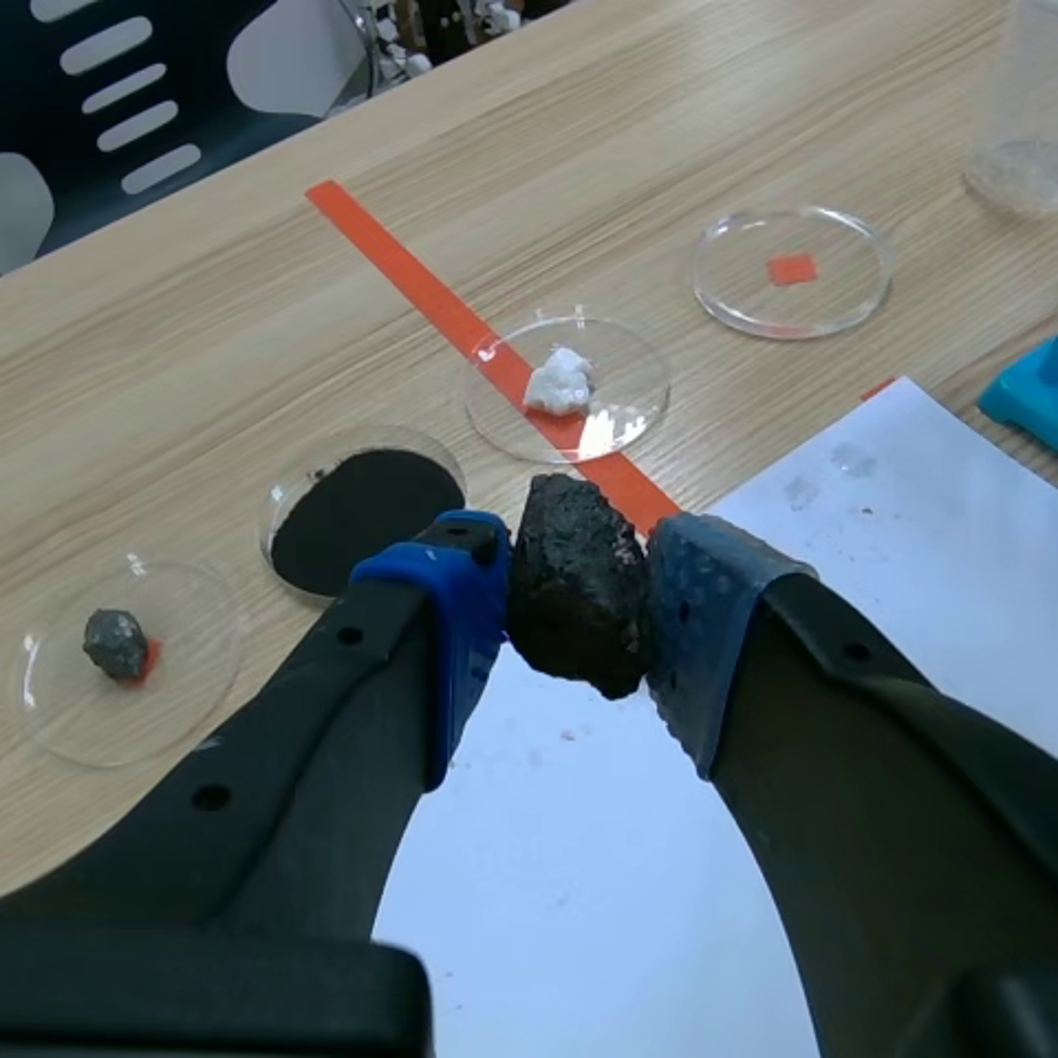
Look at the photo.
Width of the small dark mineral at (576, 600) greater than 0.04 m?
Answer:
No
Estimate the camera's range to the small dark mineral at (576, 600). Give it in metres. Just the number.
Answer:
0.137
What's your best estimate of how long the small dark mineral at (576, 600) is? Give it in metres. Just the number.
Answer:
0.035
